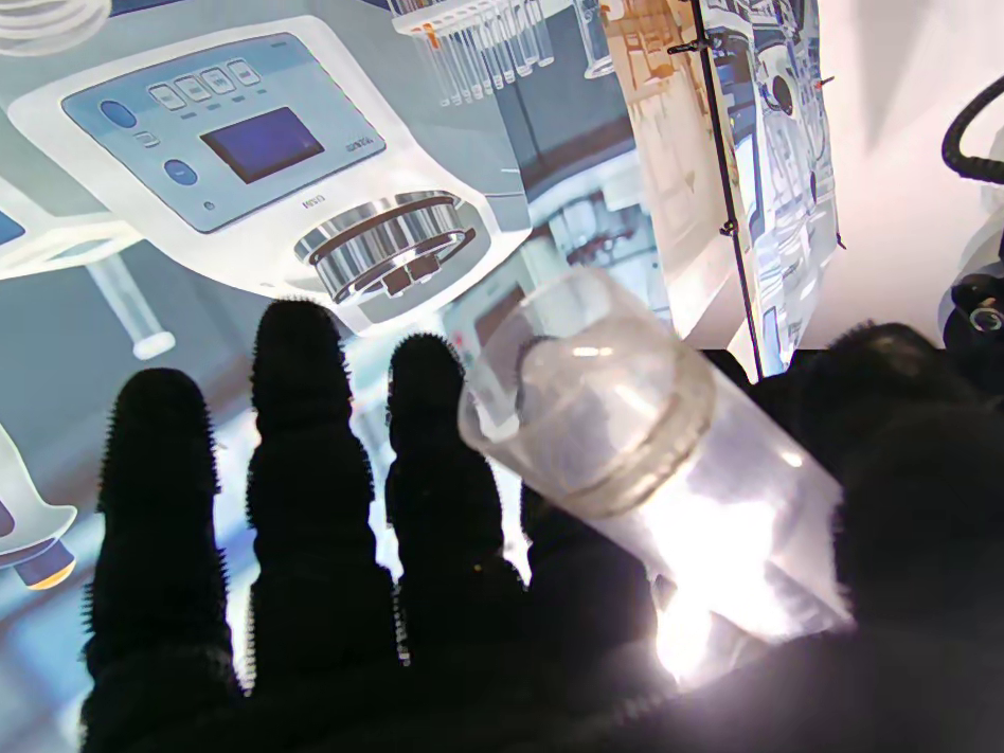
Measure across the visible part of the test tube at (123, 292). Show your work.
Real size: about 9.8 cm
Opposite edges: (105, 258), (158, 354)
Apparent size = sqrt((158 - 105)^2 + (354 - 258)^2) = 110 px
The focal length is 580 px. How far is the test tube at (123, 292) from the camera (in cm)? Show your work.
Depth = focal length * real size / apparent size = 580 * 9.8 / 110 = 51.7 cm
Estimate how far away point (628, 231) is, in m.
1.252
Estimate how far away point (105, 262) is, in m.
0.530
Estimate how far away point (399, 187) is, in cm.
82.2
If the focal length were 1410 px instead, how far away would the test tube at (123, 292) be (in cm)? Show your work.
Depth = focal length * real size / apparent size = 1410 * 9.8 / 110 = 125.6 cm
